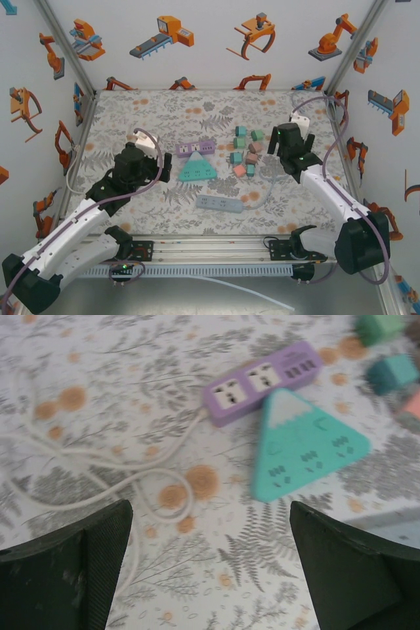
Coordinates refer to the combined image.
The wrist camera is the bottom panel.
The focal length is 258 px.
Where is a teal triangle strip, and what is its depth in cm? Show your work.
Position in the image: (299, 448)
Endpoints: (274, 392), (316, 479)
Span in the image = sqrt((316 - 274)**2 + (479 - 392)**2) = 97 px
Real span ~ 11.4 cm
Distance from the camera = focal length * real span / span in the image = 258 * 11.4 / 97 = 30.3 cm
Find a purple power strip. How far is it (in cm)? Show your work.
Position in the image: (261, 380)
Endpoints: (208, 408), (319, 355)
Span in the image = sqrt((319 - 208)**2 + (408 - 355)**2) = 123 px
Real span ~ 16.0 cm
Distance from the camera = focal length * real span / span in the image = 258 * 16.0 / 123 = 33.6 cm
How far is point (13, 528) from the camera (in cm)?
32.9
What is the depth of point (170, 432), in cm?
34.9
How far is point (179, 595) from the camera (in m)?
0.303
